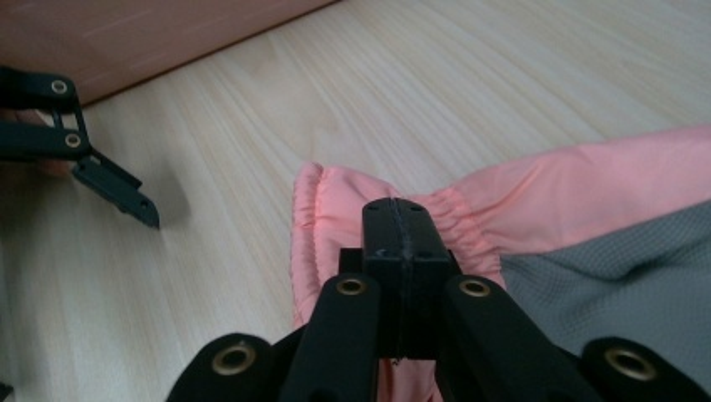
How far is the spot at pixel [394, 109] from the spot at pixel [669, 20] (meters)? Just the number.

0.174

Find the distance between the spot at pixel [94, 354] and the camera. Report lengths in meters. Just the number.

0.152

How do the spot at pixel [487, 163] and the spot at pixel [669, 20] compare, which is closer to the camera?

spot at pixel [487, 163]

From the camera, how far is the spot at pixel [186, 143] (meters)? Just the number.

0.206

